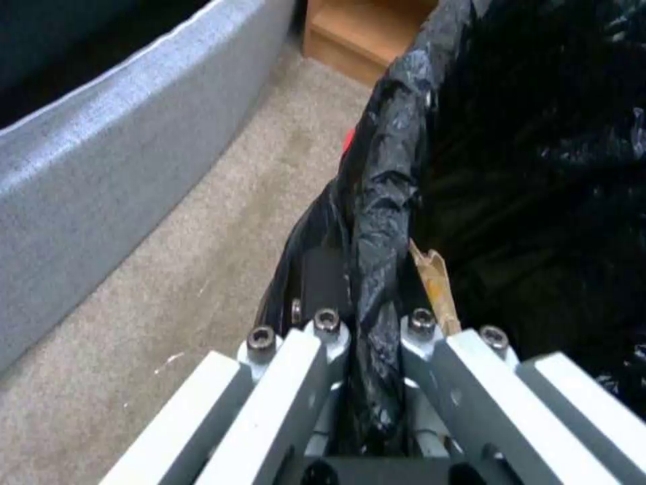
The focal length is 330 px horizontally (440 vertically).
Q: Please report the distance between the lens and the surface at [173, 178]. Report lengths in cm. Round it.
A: 47
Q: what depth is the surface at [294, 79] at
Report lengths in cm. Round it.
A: 73
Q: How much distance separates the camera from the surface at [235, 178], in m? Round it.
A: 0.57
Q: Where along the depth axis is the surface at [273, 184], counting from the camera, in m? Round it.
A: 0.58
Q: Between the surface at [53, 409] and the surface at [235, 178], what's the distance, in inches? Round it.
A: 13
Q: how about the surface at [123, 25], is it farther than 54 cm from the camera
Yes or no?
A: No
